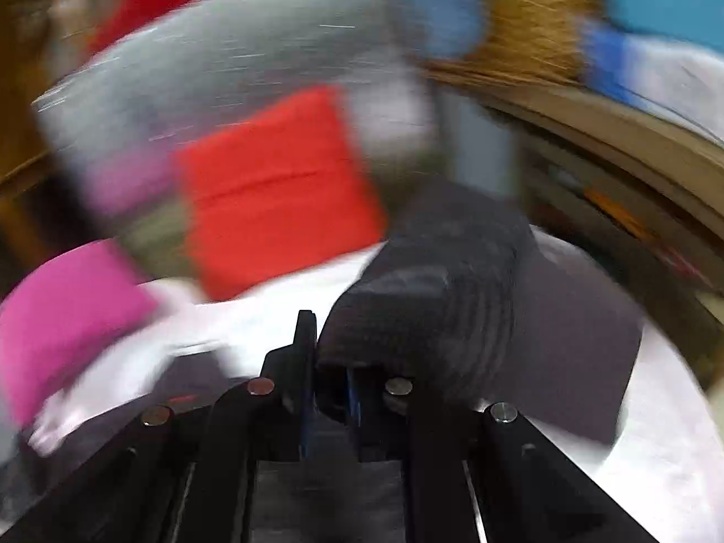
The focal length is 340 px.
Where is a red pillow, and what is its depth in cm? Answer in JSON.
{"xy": [278, 192], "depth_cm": 67.9}
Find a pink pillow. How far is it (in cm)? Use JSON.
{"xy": [81, 300], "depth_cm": 45.5}
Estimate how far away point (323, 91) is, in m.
0.71
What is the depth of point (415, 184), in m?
0.84
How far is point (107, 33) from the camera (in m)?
0.61
